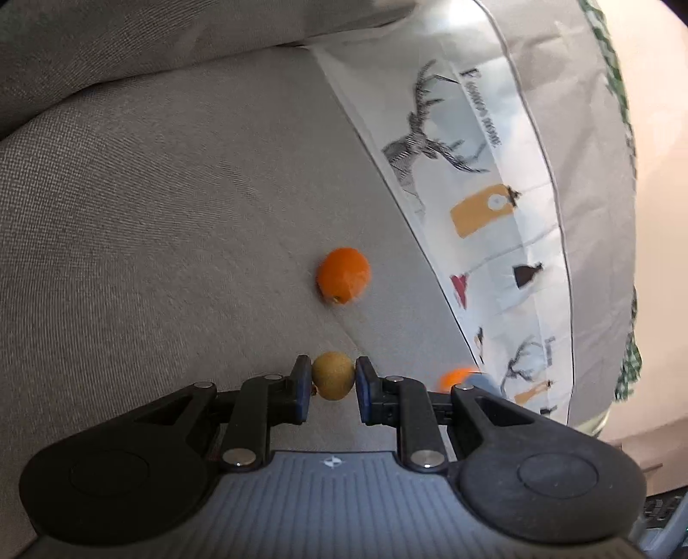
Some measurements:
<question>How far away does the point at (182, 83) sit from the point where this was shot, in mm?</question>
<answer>126 mm</answer>
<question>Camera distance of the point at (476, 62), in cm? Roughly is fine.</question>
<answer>33 cm</answer>
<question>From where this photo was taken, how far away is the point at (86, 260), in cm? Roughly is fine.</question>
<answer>9 cm</answer>
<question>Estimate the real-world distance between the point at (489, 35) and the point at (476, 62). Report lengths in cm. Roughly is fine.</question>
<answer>5 cm</answer>
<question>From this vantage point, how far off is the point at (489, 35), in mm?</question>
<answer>295 mm</answer>
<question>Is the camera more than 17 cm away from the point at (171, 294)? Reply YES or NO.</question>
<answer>NO</answer>
